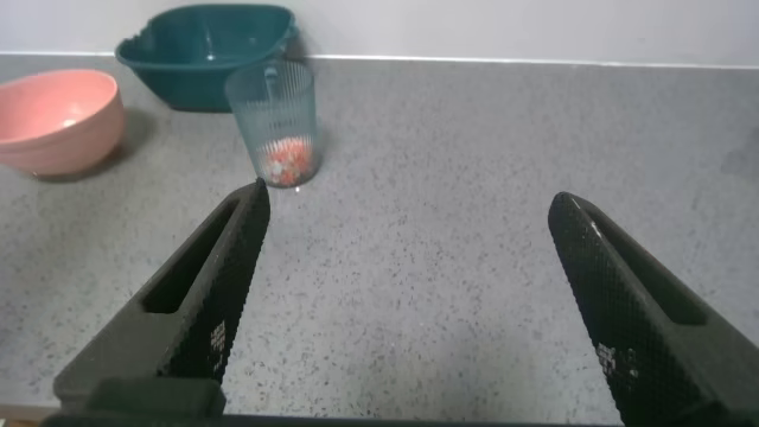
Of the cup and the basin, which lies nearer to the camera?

The cup.

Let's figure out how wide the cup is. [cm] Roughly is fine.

Roughly 7cm.

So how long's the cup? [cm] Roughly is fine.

Roughly 13cm.

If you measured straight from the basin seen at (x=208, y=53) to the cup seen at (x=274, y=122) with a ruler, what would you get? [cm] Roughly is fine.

Roughly 35cm.

